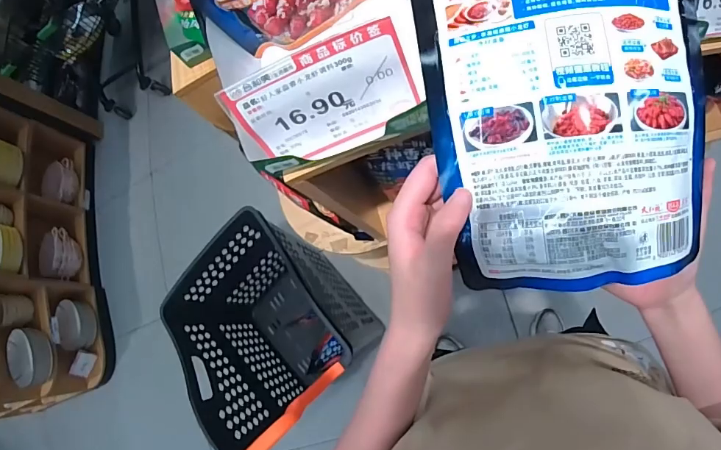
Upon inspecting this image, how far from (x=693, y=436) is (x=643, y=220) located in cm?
13.6

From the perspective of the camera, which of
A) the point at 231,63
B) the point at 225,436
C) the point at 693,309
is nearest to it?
the point at 693,309

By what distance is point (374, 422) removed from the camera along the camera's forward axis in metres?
0.310

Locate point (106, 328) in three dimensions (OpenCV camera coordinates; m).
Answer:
(-1.224, 0.418, 1.844)

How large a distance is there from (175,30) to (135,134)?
180.6cm

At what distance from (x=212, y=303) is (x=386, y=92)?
1.059 meters

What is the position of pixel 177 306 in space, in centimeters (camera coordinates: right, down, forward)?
(-50.2, 19.8, 113.6)

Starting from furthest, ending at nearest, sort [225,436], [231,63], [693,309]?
[225,436]
[231,63]
[693,309]

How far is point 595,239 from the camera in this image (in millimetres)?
228

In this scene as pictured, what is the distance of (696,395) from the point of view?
0.907 ft

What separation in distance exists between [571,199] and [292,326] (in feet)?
4.481

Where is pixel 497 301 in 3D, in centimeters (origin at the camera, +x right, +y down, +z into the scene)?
(44.6, 25.0, 141.2)

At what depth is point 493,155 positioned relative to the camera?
0.255 metres

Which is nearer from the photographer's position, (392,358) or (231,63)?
(392,358)

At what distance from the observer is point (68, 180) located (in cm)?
198.4

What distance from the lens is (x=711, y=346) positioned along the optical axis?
0.266 meters

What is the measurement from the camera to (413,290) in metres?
0.263

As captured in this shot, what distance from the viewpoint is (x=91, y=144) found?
213.3 centimetres

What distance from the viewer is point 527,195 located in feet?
0.802

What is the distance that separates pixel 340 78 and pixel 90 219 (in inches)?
86.82

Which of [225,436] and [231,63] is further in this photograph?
[225,436]

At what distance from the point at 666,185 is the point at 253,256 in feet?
3.780
